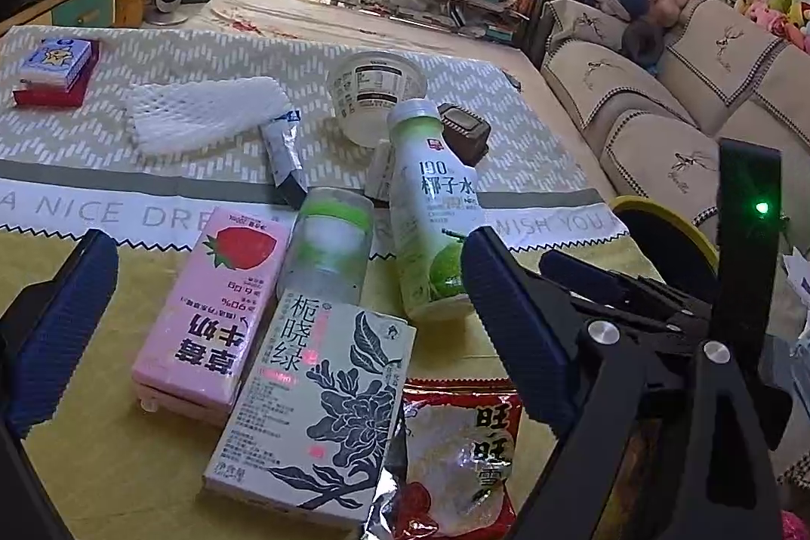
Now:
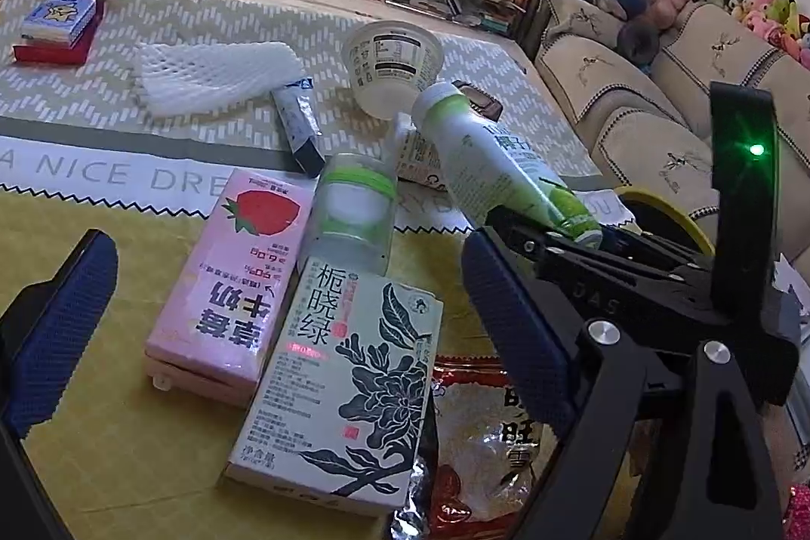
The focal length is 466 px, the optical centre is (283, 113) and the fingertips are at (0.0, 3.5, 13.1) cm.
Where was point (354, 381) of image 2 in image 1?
[323, 404]
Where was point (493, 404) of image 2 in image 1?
[465, 425]
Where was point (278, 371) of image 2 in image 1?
[251, 395]
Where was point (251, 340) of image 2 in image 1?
[225, 367]
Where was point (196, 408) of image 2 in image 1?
[179, 428]
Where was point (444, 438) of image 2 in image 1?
[414, 457]
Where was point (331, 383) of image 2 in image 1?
[300, 406]
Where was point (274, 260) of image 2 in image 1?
[249, 292]
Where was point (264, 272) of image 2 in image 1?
[240, 304]
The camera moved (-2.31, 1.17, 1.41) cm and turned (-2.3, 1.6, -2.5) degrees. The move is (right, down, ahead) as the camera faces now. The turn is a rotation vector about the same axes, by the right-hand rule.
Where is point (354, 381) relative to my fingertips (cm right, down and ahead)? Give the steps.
Match in image 1: (323, 404)
Lens distortion: too large to triangulate
Depth by eye ≈ 17.1 cm
Right of the camera ≈ 3.0 cm
Down from the camera ≈ 11.3 cm
From the fingertips = (right, down, depth) - fingertips = (3.0, 11.3, 17.1) - (0.0, 3.5, 13.1) = (3.0, 7.8, 4.0) cm
Between the fingers? no
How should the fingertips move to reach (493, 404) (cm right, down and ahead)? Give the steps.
Match in image 1: (465, 425)
Lens distortion: too large to triangulate
Depth by eye ≈ 17.9 cm
Right of the camera ≈ 10.3 cm
Down from the camera ≈ 14.4 cm
From the fingertips = (right, down, depth) - fingertips = (10.3, 14.4, 17.9) - (0.0, 3.5, 13.1) = (10.3, 10.9, 4.8) cm
Between the fingers? no
